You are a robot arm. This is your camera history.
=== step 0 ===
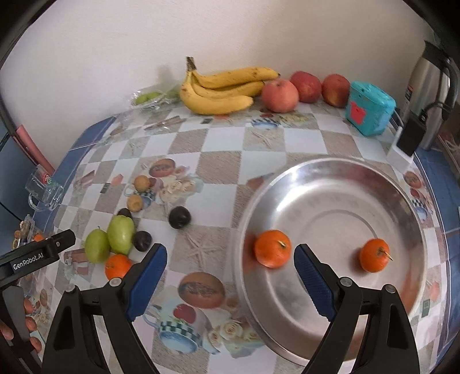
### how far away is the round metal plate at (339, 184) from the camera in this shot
7.7 inches

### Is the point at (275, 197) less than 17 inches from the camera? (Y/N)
Y

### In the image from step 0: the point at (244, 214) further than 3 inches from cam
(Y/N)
Y

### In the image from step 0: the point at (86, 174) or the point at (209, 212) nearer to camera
the point at (209, 212)

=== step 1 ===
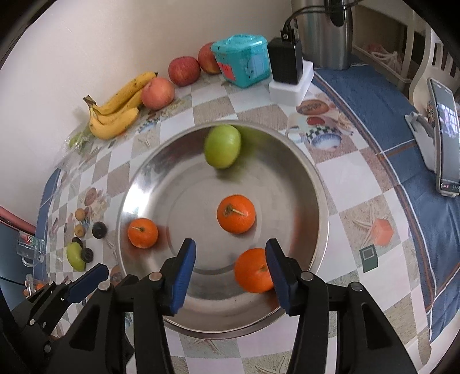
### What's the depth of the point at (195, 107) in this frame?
11.0 inches

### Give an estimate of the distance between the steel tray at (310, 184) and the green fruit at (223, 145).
3.7 inches

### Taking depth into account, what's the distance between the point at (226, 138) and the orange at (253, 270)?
5.1 inches

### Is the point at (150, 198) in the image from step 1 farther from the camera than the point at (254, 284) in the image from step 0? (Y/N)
Y

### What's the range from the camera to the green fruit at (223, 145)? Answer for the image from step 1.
7.0 inches

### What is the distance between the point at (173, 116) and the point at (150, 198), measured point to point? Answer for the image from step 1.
6.4 inches

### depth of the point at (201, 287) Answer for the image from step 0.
6.6 inches

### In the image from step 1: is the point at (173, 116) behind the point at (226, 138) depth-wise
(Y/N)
Y

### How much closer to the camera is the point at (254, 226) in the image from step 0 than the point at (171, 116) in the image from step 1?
4.6 inches

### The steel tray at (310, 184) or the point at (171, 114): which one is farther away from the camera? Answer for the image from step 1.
the point at (171, 114)

